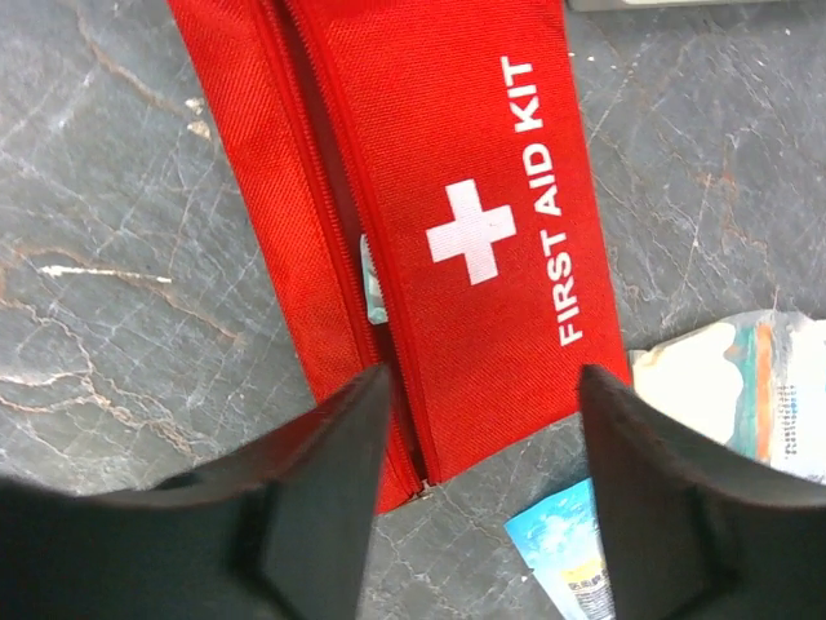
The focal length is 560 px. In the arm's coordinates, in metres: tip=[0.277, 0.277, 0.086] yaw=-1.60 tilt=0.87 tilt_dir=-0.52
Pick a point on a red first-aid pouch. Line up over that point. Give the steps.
Red first-aid pouch: at (394, 106)
Spot straight below the gripper: (411, 341)
Error right in the image ≈ -0.005 m
Error up in the image ≈ 0.078 m
Image right, in the arm's axes = (cos(yaw), sin(yaw)) = (cos(-1.60), sin(-1.60)) = (-0.029, -1.000)
Image up, in the arm's axes = (-sin(yaw), cos(yaw)) = (1.000, -0.029)
Move = error right × image right + error up × image up = -0.005 × (-0.029, -1.000) + 0.078 × (1.000, -0.029) = (0.078, 0.003) m
New position = tip + move = (0.277, 0.277) + (0.078, 0.003) = (0.355, 0.280) m
Length of the move = √(0.078² + 0.003²) = 0.078 m
Lined up before moving (within 0.02 m)? 0.078 ≥ 0.02, so no
